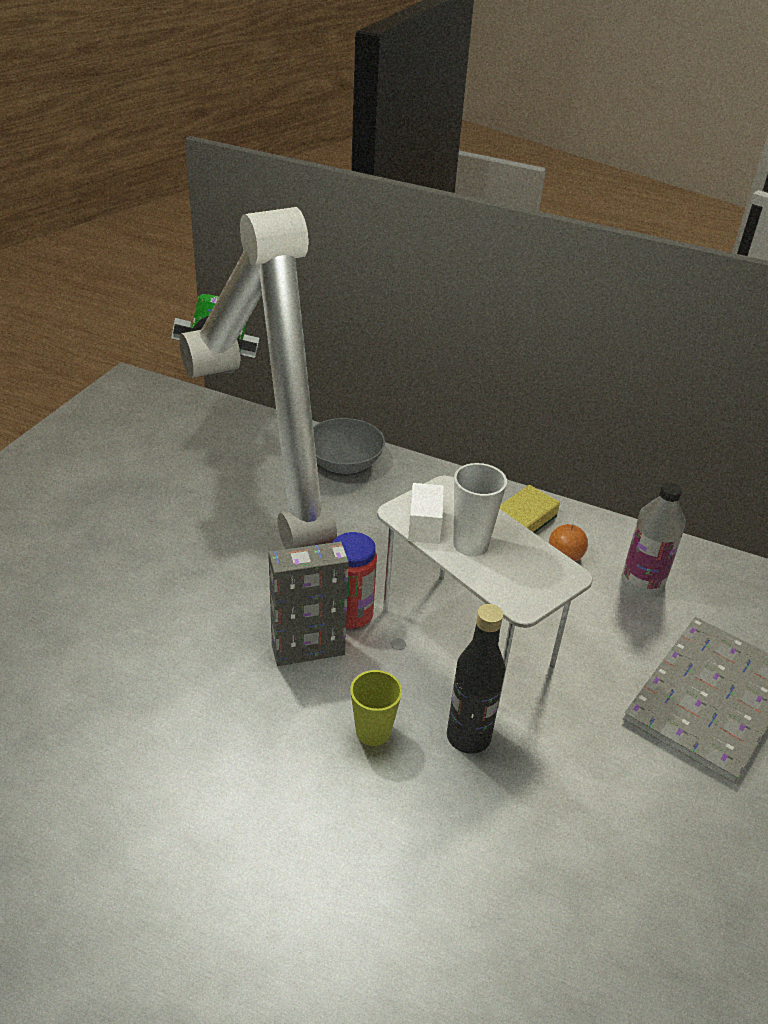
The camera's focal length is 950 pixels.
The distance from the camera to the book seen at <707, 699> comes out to 1.3 metres.
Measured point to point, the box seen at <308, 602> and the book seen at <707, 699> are 0.6 metres apart.
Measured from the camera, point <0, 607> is 1.4 metres away.
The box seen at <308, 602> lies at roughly 1.3 metres from the camera.
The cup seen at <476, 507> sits 1.2 metres from the camera.
